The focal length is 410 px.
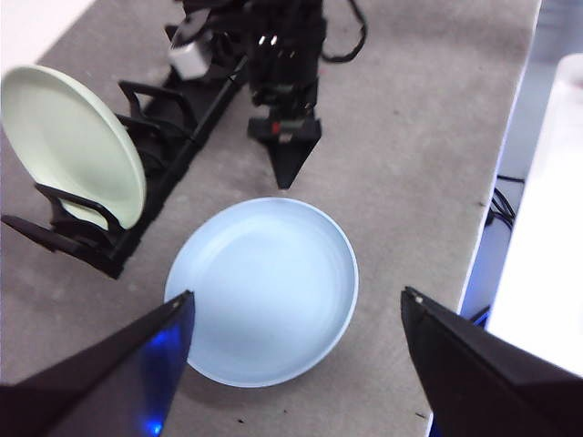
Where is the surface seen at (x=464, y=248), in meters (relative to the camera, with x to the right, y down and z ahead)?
(0.166, 0.030, 0.415)

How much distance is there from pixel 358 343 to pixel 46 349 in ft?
1.110

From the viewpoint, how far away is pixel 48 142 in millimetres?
488

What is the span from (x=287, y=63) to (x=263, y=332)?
25.4cm

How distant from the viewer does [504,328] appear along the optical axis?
0.373 metres

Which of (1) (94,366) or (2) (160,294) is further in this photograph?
(2) (160,294)

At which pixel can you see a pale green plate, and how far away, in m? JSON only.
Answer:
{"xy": [68, 137], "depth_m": 0.469}

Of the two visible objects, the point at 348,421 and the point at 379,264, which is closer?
the point at 348,421

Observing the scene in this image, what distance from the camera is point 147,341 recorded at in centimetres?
9.7

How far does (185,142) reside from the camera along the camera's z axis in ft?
1.759

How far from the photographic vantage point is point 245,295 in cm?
43.5

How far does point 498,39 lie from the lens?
1.781ft

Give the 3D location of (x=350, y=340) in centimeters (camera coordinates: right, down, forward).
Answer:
(4.9, 11.5, 39.4)

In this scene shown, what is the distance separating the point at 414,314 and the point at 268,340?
0.309 metres

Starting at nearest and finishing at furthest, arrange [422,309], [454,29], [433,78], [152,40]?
[422,309]
[433,78]
[454,29]
[152,40]

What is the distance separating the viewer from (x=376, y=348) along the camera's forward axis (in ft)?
1.267

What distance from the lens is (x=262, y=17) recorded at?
33.0 cm

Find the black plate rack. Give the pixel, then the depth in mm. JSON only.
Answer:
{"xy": [168, 127], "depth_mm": 541}

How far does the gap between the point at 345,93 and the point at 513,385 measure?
514mm
